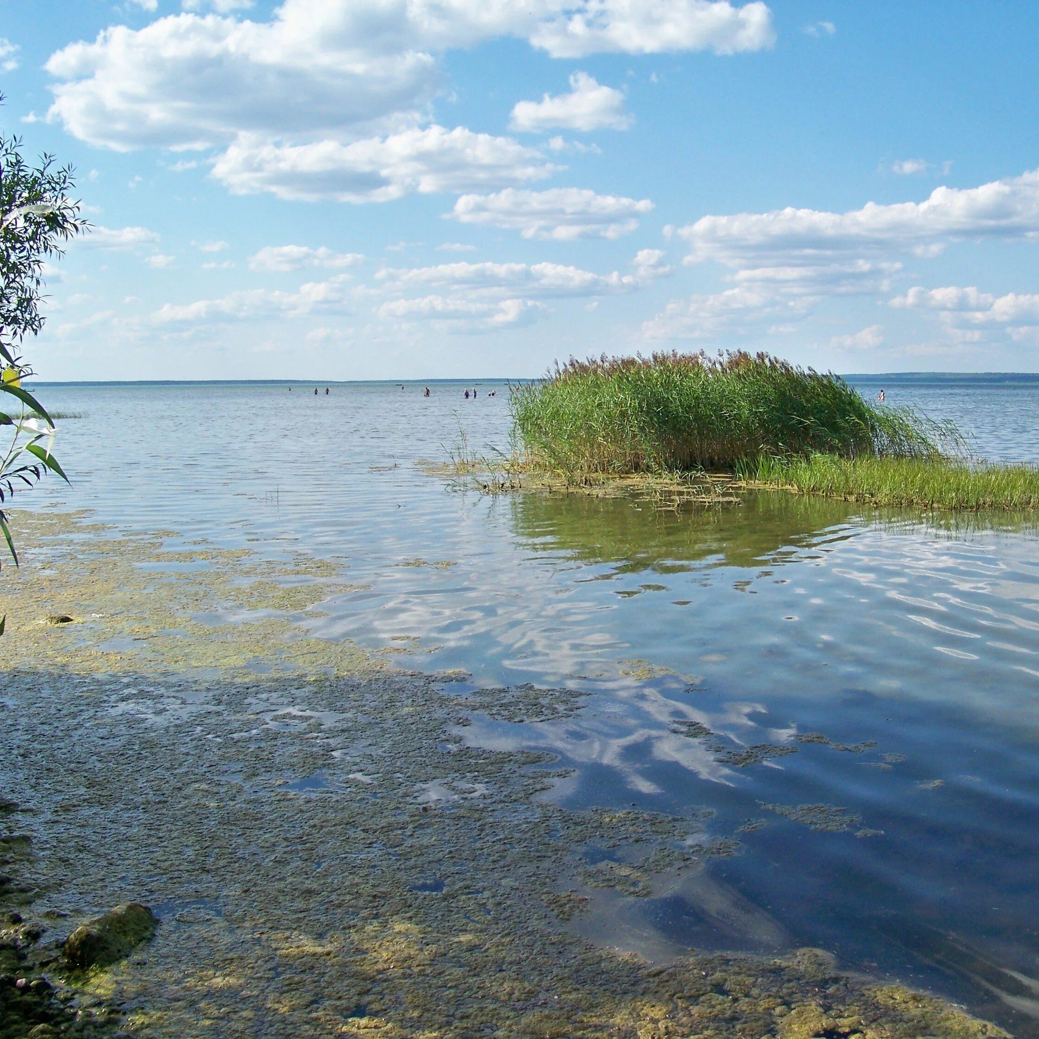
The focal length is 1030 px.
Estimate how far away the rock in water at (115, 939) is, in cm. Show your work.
Edge pixels: (65, 960), (153, 916)
Real span ≈ 37.6 cm
Span in pixels = √((153 − 65)² + (960 − 916)²) = 98 px
Distance from the camera = focal length × real span ÷ span in pixels = 1030 × 37.6 ÷ 98 = 395.2 cm
